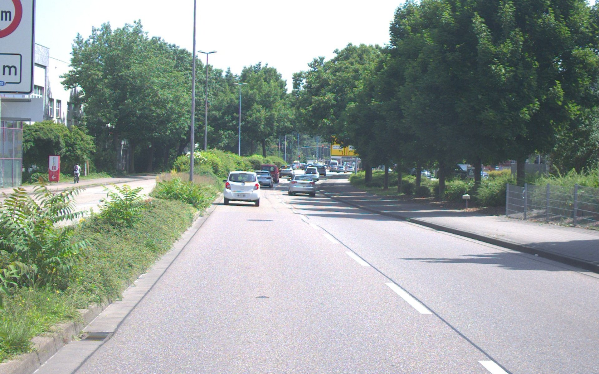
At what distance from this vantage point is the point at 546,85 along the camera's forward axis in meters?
37.3

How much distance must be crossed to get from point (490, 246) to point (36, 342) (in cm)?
1615

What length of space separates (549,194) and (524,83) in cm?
688

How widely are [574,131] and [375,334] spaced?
31.1 m

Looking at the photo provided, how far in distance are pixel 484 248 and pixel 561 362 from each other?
13358 mm

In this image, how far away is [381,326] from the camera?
10.7 m

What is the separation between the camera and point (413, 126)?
4638cm

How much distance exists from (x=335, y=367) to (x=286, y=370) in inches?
15.7

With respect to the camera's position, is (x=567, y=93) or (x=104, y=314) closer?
(x=104, y=314)

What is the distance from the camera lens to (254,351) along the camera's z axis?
9104mm

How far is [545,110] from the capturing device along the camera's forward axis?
36853 millimetres

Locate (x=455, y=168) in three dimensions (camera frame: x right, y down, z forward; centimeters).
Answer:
(871, -81, 5883)

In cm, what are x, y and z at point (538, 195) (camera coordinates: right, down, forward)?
(841, 41, 3733)

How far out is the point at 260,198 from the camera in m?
46.7

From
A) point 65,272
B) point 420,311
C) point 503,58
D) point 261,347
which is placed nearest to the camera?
point 261,347

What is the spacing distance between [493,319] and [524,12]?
90.3 feet

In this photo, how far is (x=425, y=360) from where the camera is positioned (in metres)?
8.75

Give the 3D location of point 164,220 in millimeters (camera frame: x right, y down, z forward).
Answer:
(-2772, 782, 22367)

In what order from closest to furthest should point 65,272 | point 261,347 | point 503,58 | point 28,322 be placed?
point 28,322, point 261,347, point 65,272, point 503,58

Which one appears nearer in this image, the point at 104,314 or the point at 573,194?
the point at 104,314

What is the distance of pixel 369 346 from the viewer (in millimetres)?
9479

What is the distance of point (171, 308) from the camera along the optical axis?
1185cm
